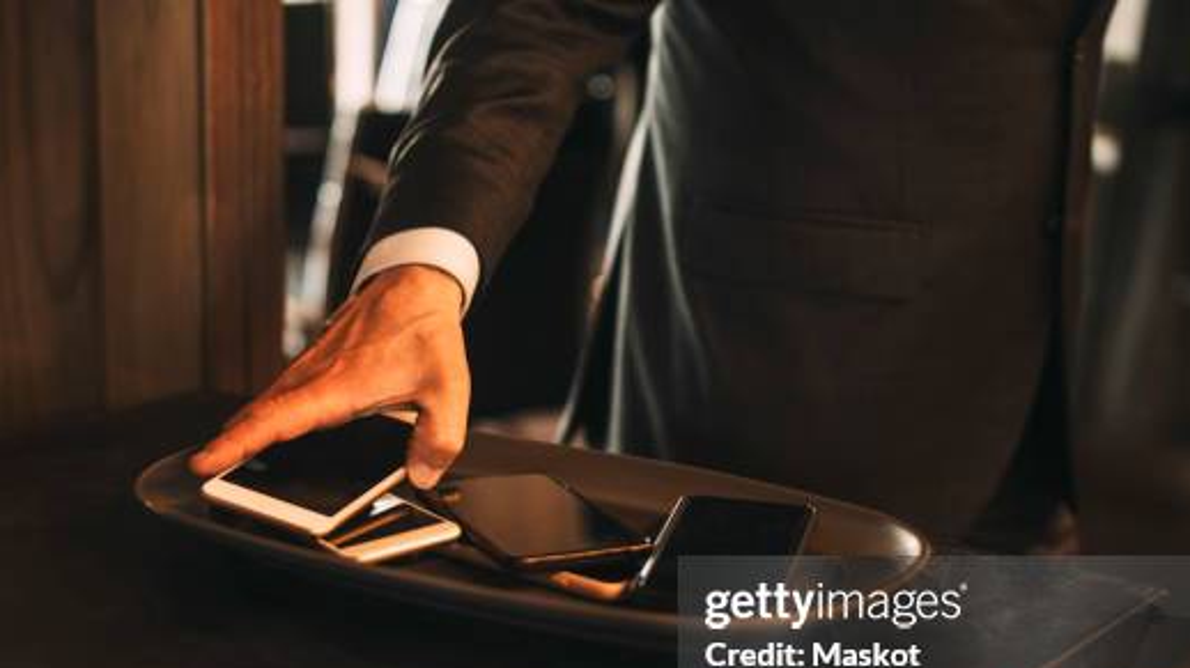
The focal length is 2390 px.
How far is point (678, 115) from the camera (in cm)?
216.7
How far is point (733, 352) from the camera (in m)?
2.147
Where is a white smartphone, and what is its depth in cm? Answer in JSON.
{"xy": [318, 476], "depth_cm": 141.3}
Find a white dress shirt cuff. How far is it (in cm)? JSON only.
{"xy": [426, 255], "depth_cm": 161.9}
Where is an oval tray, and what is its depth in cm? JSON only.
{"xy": [515, 593], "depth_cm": 130.9}
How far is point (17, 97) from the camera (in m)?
1.815
